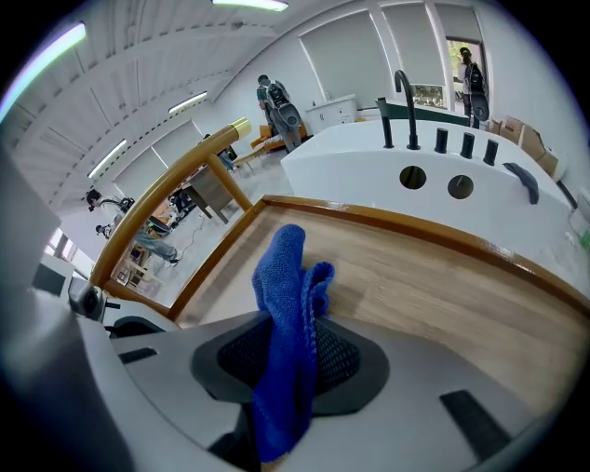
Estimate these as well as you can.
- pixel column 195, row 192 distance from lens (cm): 173.8
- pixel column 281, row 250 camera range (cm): 10.9
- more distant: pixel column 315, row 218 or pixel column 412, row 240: pixel column 315, row 218
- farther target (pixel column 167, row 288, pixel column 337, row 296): pixel column 167, row 288
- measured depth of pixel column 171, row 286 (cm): 146.3
